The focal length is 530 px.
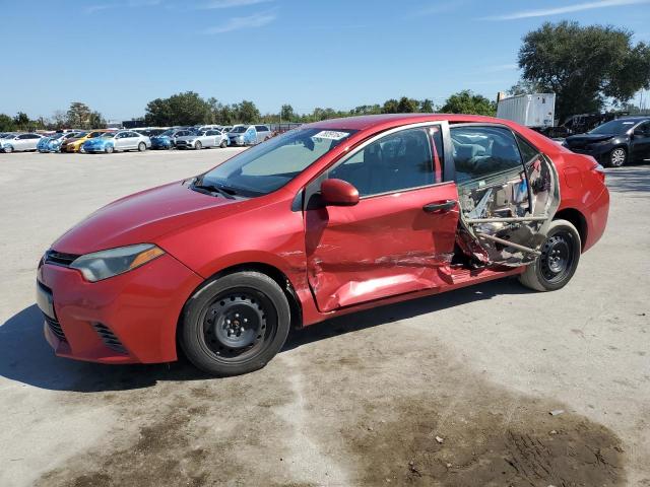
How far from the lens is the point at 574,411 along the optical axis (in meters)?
3.05

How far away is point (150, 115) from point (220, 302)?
83.1 metres

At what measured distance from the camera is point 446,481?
2504 millimetres

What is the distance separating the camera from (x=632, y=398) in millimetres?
3184

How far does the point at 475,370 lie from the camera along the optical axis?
3549 mm

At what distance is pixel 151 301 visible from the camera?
3096 mm

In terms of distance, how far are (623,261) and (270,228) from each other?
14.5 feet

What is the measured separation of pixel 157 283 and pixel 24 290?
9.54ft

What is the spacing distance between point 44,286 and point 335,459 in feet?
6.90

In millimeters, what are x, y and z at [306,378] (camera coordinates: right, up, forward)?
(-123, -885, 3479)

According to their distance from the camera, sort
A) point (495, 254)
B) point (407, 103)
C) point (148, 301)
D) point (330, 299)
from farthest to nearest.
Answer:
point (407, 103), point (495, 254), point (330, 299), point (148, 301)

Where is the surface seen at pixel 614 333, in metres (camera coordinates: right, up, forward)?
(2.21, -0.69, 4.07)

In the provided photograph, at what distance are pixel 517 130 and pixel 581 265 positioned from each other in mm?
1998

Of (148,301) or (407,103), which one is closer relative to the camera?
(148,301)

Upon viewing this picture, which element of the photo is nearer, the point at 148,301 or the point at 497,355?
the point at 148,301

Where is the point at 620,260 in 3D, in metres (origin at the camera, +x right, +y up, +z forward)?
(3.28, -0.19, 5.93)

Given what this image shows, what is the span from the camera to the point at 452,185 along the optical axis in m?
4.04

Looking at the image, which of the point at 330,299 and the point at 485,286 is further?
the point at 485,286

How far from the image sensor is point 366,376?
3477mm

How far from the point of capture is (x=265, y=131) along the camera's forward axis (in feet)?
142

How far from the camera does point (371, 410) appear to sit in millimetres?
3086

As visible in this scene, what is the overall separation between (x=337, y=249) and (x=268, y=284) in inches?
21.3

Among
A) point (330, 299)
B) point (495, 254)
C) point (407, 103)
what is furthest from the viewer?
point (407, 103)
